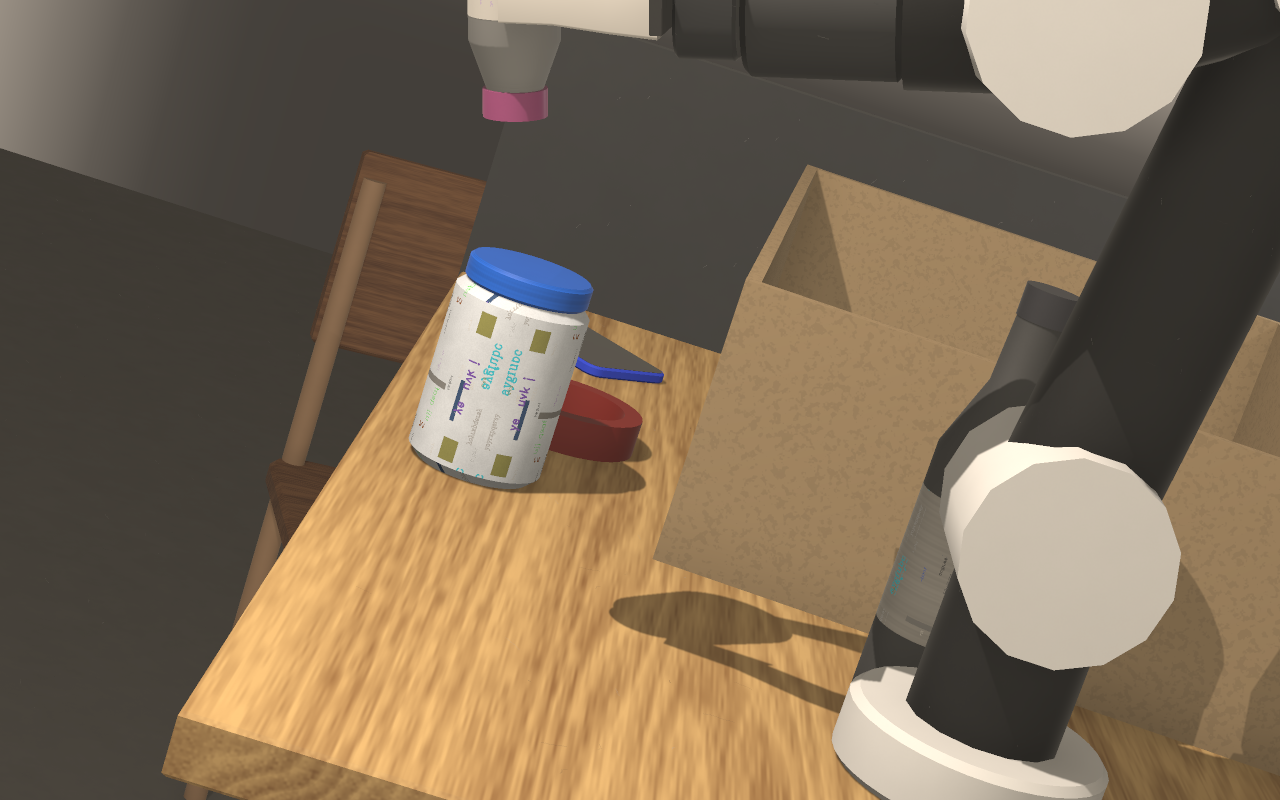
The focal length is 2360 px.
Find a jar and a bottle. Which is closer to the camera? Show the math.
Jar: pixel (501, 368), depth: about 135.3 cm
Bottle: pixel (511, 63), depth: about 106.1 cm
Depths: 106.1 < 135.3
Closer to the camera: bottle
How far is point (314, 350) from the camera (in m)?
2.816
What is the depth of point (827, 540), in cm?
133.0
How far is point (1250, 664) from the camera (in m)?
1.314
